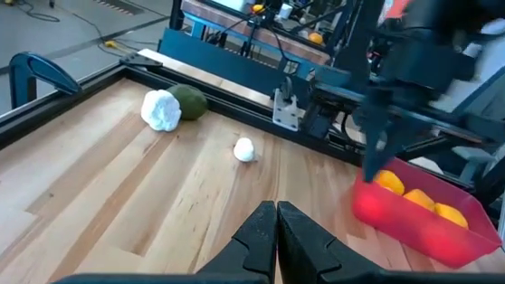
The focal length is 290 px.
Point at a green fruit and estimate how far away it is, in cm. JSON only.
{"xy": [188, 95], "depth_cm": 46.0}
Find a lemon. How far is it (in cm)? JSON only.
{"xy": [395, 182], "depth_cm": 46.3}
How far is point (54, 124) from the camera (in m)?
0.363
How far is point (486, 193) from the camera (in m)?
0.561
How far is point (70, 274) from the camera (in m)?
0.230
